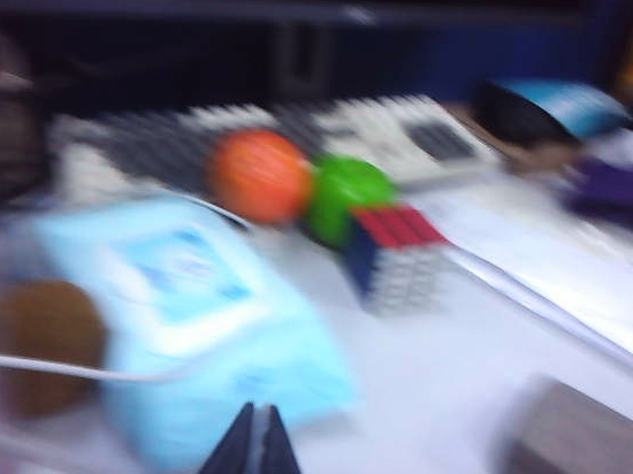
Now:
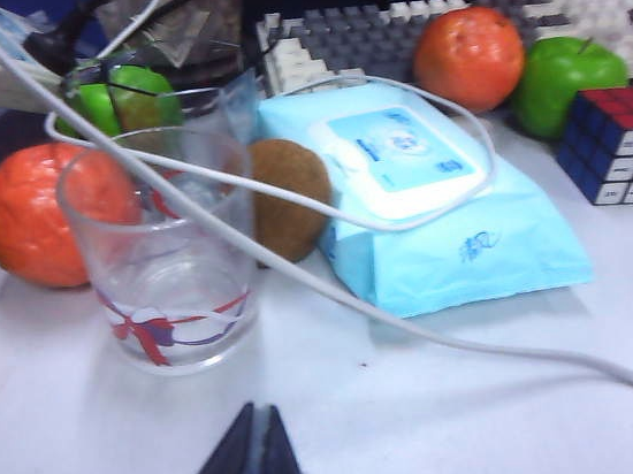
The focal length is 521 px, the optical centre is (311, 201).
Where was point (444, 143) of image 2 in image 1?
[229, 265]
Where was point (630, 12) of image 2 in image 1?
[400, 122]
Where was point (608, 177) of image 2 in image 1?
[369, 285]
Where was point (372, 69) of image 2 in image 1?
[167, 178]
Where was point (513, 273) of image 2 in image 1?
[285, 403]
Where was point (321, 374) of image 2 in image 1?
out of view
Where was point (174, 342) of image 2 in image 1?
out of view
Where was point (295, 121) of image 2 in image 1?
[74, 243]
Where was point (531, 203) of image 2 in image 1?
[303, 327]
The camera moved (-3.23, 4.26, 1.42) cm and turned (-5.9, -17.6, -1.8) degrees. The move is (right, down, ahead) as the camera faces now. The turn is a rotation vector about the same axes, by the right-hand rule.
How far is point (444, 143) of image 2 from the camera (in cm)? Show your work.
Match in image 1: (229, 265)
Lens distortion: small
With the camera's turn undone = (229, 265) rotated by (5.9, 17.6, 1.8) degrees = (389, 211)
Disparity in y = 211 - 143 = 68 px
Pixels from centre = 211 - 201 = 10 px
Depth = (focal length * move down - pixels from centre * move ahead) / disparity = (521 * 4.26 - 10 * 1.42) / 68 = (2219.46 - 14.2) / 68 = 2205.26 / 68 = 32.4 cm
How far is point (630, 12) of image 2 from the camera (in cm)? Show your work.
Match in image 1: (400, 122)
Lens distortion: small
With the camera's turn undone = (400, 122) rotated by (5.9, 17.6, 1.8) degrees = (588, 59)
Disparity in y = 59 - 12 = 47 px
Pixels from centre = 59 - 201 = -142 px
Depth = (focal length * move down - pixels from centre * move ahead) / disparity = (521 * 4.26 - (-142) * 1.42) / 47 = (2219.46 - (-201.64)) / 47 = 2421.1 / 47 = 51.5 cm
